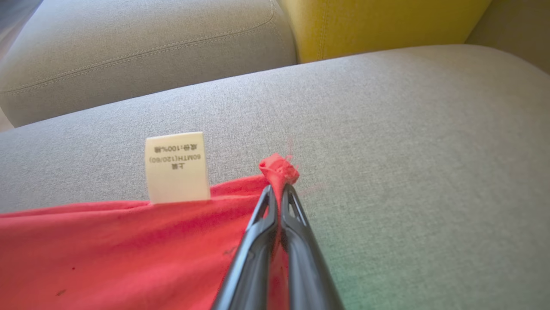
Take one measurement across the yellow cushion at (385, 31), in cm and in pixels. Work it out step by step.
Real span ≈ 27.4 cm
Opposite edges: (293, 31), (470, 31)
Span in the image = 470 − 293 = 177 px
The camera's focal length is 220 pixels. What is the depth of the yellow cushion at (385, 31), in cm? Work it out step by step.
Distance = focal length × real span / span in the image = 220 × 27.4 / 177 = 34.1 cm
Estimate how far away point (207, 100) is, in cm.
21.6
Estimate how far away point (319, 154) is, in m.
0.166
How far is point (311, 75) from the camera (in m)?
0.228
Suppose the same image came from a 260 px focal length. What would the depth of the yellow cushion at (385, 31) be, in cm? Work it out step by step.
Distance = focal length × real span / span in the image = 260 × 27.4 / 177 = 40.2 cm
